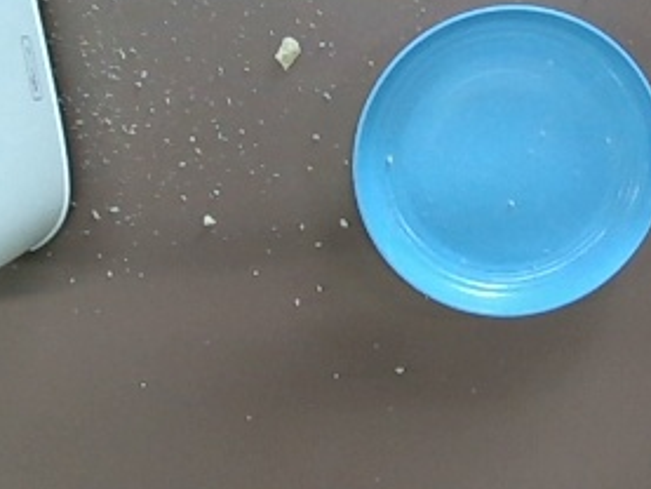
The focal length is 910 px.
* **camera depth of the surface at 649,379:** 62 centimeters
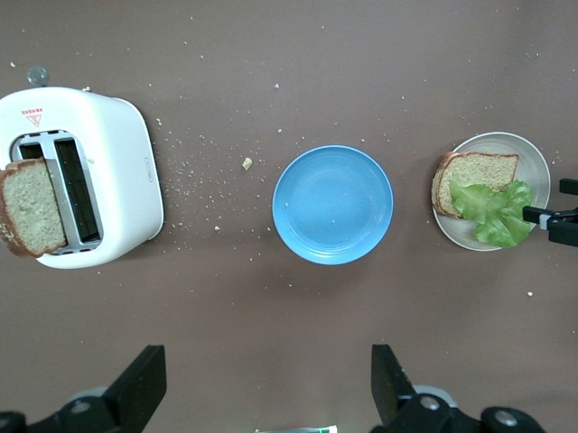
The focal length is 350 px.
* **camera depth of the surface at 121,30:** 53 centimeters
